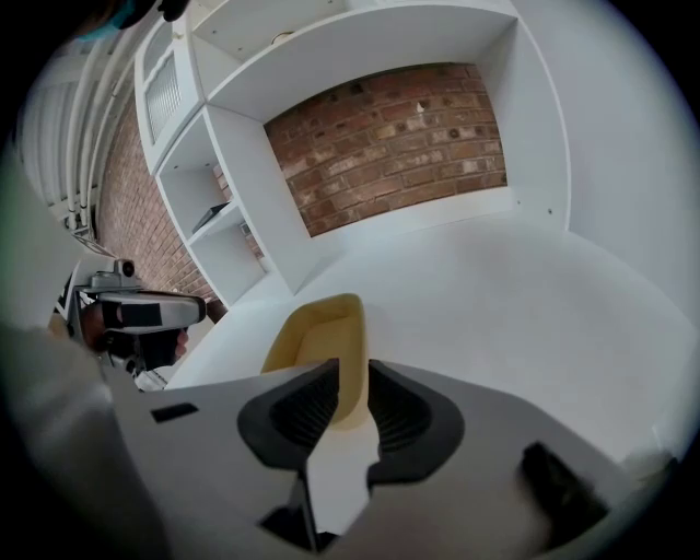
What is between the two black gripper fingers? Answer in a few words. The edge of a yellowish container
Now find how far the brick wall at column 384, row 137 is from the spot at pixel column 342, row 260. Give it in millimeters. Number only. 430
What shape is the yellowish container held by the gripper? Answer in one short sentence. It is an open rectangular tub with rounded corners.
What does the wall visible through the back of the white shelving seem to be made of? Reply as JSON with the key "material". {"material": "brick"}
